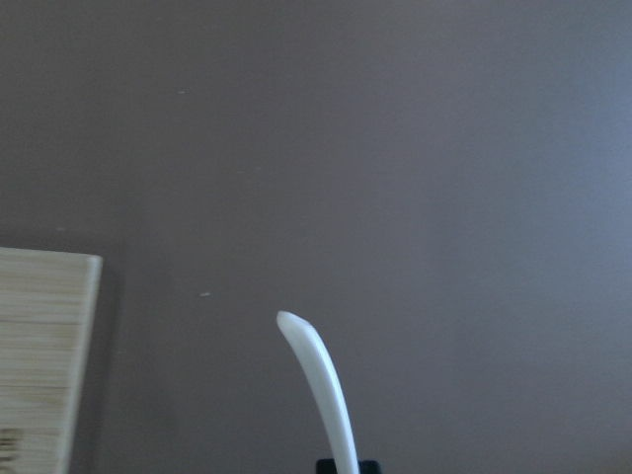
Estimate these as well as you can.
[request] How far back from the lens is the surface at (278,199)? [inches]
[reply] about 10.4 inches
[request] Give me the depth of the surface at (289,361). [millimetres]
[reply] about 264 millimetres
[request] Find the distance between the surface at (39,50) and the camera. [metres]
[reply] about 0.236 metres
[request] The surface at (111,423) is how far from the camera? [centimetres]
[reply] about 23.7 centimetres
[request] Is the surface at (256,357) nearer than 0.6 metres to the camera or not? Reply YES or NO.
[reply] YES
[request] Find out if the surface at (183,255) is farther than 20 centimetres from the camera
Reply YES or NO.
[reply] YES
